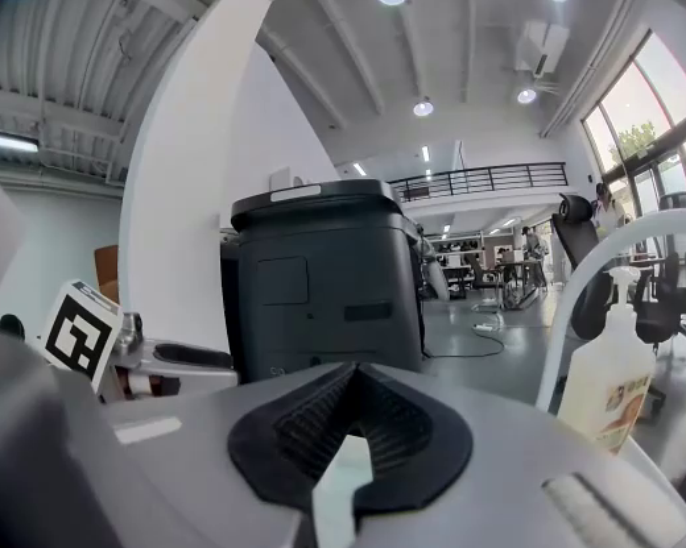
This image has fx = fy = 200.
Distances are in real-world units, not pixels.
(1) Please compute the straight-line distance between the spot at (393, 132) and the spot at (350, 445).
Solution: Somewhere around 652 centimeters.
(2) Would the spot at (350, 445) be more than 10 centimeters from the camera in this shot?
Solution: Yep
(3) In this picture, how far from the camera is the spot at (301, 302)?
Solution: 51 centimeters or so.
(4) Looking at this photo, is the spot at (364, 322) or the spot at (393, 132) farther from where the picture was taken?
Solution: The spot at (393, 132), I'd say.
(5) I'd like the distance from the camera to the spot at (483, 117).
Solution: Roughly 368 centimeters.
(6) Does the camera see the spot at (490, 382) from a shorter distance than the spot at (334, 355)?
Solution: Nope
